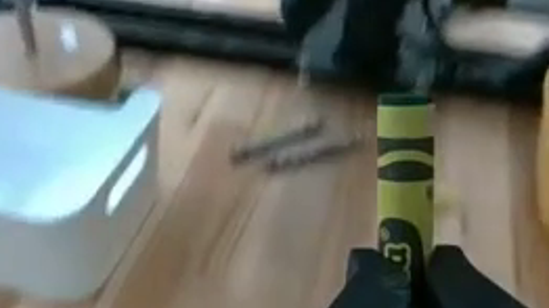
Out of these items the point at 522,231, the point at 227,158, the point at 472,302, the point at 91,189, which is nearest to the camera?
the point at 472,302

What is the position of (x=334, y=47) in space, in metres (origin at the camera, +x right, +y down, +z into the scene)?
(0.058, -0.101, 0.646)

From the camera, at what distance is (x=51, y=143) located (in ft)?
1.707

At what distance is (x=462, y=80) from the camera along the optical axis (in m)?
0.616

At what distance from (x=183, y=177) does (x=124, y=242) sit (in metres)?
0.088

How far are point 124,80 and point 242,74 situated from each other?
0.107 metres

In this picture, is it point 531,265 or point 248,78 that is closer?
point 531,265

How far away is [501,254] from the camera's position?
0.471 meters

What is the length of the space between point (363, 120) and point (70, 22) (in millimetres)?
288

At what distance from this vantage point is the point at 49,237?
396 mm

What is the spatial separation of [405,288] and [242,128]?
50.2 centimetres

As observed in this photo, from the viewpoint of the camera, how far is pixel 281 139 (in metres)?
0.572

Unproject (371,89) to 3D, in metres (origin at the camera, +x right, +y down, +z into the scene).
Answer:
(0.092, -0.060, 0.630)

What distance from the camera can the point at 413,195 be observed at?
9.7 centimetres

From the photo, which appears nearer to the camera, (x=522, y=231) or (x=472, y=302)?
(x=472, y=302)

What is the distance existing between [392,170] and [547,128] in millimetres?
404

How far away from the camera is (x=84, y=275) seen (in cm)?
42.9

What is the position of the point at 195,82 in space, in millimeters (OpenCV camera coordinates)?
(-71, -66, 641)

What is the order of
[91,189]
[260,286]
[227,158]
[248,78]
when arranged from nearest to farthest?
[91,189] < [260,286] < [227,158] < [248,78]

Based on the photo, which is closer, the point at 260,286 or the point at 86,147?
the point at 260,286

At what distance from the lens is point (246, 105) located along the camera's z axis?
615 millimetres

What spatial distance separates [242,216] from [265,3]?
0.324 meters

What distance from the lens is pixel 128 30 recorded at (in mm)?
688
